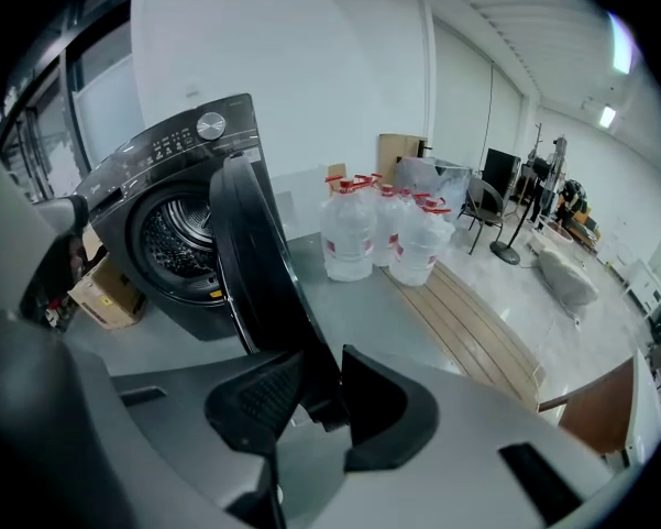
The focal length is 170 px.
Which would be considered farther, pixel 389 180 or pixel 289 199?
pixel 389 180

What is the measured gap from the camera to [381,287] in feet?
3.080

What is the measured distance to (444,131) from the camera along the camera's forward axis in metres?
1.494

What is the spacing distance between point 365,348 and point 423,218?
694 mm

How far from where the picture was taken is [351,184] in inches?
27.59

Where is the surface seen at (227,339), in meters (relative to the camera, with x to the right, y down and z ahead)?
(-0.538, 0.389, 0.736)

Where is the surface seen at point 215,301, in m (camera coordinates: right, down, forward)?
(-0.466, 0.150, 0.581)

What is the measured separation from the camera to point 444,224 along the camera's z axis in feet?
2.443

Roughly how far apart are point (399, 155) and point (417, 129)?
374mm

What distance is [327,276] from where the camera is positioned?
1001mm

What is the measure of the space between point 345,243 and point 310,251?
1.488 feet

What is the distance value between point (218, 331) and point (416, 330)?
978 millimetres

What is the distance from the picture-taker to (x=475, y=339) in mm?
695

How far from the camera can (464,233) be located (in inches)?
71.22

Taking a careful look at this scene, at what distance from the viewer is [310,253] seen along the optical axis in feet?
3.868

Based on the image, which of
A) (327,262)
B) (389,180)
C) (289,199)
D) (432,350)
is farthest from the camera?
(389,180)

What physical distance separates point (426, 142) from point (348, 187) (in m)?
1.425

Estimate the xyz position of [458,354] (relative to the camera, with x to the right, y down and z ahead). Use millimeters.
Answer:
(638, 448, 647)

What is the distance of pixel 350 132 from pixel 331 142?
187 millimetres

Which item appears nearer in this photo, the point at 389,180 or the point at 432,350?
the point at 432,350

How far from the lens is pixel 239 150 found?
1.106ft

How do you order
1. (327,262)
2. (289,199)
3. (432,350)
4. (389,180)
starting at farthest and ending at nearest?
(389,180) → (289,199) → (327,262) → (432,350)

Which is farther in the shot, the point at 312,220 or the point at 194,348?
the point at 312,220
